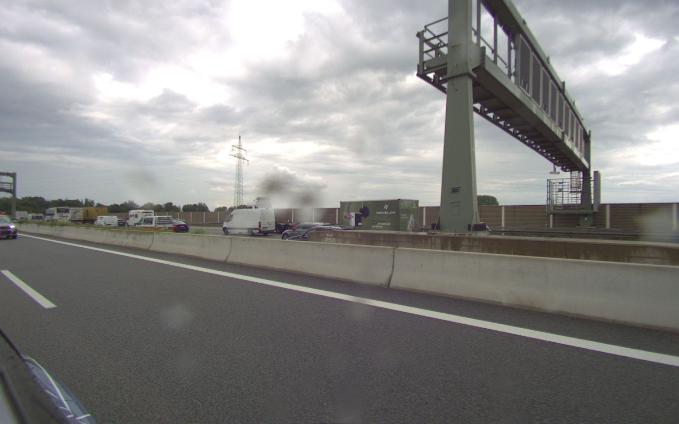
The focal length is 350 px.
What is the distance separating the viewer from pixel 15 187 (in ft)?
182

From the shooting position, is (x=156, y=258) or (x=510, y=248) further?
(x=156, y=258)

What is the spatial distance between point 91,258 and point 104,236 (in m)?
7.82

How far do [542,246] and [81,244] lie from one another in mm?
22062

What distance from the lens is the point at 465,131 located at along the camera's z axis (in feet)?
27.7

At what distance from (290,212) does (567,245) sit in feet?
150

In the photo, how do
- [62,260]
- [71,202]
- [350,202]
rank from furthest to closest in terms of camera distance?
[71,202], [350,202], [62,260]

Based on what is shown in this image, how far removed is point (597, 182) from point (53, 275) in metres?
32.0

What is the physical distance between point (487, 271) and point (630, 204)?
2987 centimetres

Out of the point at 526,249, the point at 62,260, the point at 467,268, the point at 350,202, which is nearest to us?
the point at 467,268

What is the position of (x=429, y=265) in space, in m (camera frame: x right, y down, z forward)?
(1.80, 1.02, 6.67)

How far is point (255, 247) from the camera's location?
10277 mm

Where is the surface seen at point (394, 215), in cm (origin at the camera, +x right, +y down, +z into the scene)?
(328, 26, 1920)

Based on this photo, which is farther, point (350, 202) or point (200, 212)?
point (200, 212)

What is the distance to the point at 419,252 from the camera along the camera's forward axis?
22.4ft

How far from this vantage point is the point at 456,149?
857 cm

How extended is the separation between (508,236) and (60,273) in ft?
37.8

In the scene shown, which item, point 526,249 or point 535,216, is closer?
point 526,249

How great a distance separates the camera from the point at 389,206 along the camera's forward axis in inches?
765

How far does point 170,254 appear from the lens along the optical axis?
1353 cm

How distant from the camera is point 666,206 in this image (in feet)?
85.9

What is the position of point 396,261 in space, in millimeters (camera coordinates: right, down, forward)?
(1279, 997, 7186)

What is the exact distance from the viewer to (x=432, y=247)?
8.28 m
